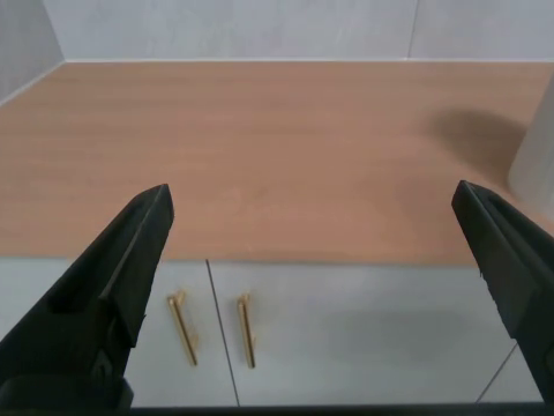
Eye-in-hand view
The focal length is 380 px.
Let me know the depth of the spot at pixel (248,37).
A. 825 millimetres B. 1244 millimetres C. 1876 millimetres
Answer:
A. 825 millimetres
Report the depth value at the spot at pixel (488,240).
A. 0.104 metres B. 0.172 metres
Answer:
A. 0.104 metres
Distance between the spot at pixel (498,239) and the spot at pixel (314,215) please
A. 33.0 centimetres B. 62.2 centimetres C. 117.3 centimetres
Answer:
A. 33.0 centimetres
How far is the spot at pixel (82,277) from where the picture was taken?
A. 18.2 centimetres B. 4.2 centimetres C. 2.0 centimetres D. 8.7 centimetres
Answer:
D. 8.7 centimetres
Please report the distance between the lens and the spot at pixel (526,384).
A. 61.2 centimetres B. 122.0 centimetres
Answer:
A. 61.2 centimetres
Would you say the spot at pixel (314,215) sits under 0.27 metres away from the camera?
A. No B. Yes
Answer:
A. No
